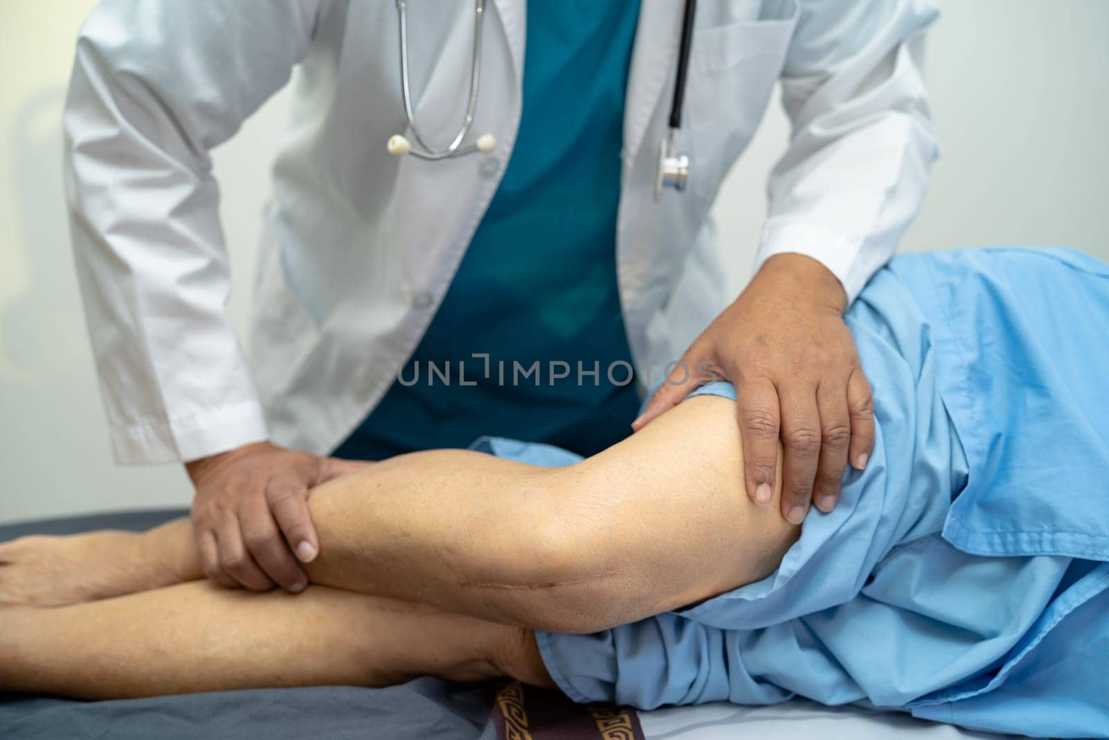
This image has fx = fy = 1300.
From the lens, the stethoscope chest piece near x=670, y=168 is about 918mm away.
The range from the camera to pixel x=244, y=38 is 834mm.
Judging by eye, pixel x=685, y=31 is 917mm from the camera.
The estimated distance from pixel x=244, y=38 to the stethoscope chest piece near x=670, y=168 is 302mm.
From the viewpoint of this photo, pixel x=146, y=417 is 888mm away.
The distance from the camera to pixel x=956, y=400 is 778mm.
